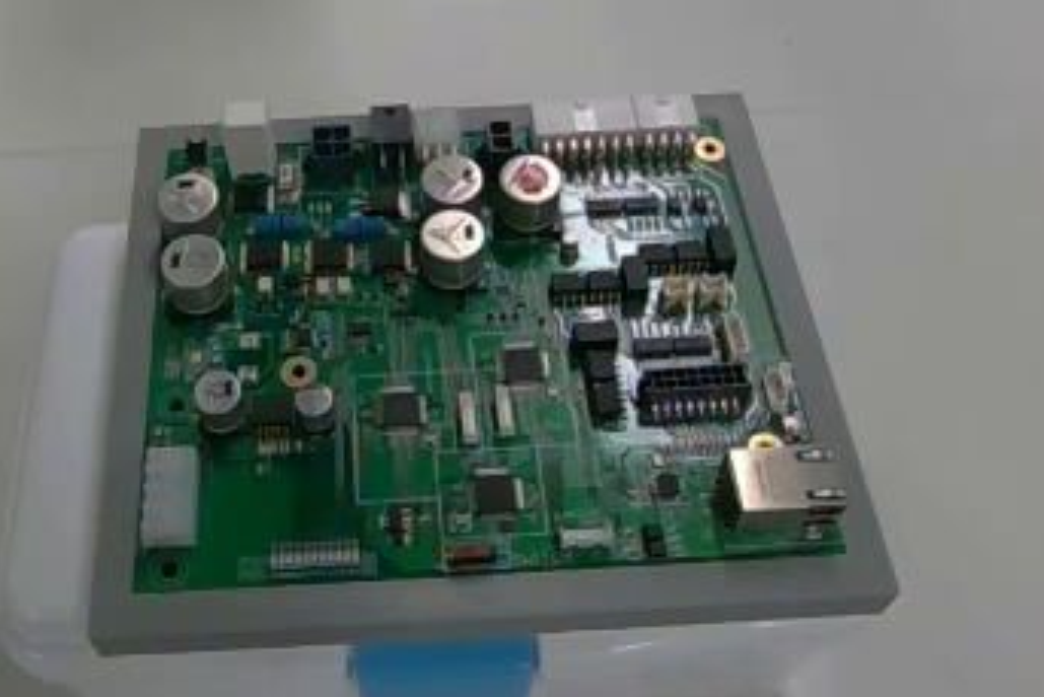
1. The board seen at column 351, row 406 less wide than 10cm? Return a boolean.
false
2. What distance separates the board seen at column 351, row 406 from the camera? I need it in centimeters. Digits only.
31.3
